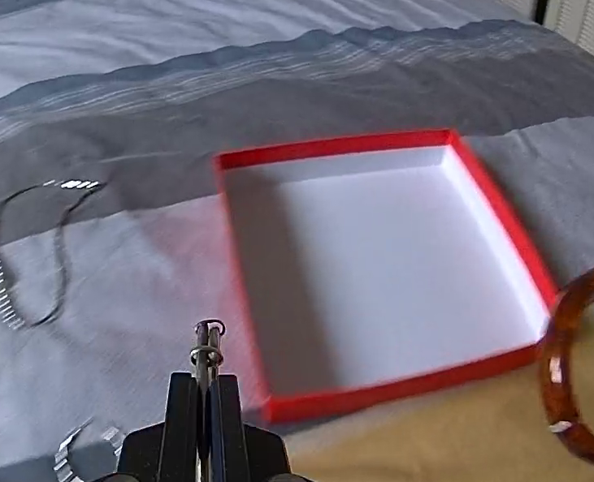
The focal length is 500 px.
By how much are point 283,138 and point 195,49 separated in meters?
0.22

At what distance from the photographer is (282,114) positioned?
48.3cm

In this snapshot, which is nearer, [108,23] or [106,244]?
[106,244]

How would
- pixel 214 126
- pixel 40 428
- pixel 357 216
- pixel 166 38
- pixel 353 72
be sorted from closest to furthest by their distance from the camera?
pixel 40 428
pixel 357 216
pixel 214 126
pixel 353 72
pixel 166 38

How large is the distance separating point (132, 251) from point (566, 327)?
0.967 feet

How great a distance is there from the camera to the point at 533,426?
11.10 inches

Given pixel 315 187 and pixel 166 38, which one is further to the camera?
pixel 166 38

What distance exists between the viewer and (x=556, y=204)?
419 mm

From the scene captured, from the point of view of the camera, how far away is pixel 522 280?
340 mm

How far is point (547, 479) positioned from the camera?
0.26m

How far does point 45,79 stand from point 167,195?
287 millimetres

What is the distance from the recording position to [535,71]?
2.005 feet

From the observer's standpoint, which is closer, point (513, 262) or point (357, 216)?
point (513, 262)

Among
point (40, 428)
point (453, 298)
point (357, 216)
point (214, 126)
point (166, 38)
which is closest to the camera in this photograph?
point (40, 428)

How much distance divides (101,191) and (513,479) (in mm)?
372

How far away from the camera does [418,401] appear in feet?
0.96

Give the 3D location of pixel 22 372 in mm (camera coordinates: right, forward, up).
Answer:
(-172, 276, -84)

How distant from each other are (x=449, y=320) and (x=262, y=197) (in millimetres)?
172

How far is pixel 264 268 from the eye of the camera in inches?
13.89

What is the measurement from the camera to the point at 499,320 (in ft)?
1.10

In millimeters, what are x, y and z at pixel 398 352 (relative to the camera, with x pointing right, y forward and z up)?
(67, 317, -71)

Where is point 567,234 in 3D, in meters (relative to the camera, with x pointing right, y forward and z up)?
(0.240, 0.395, 0.007)

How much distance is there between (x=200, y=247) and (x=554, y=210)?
1.029 ft
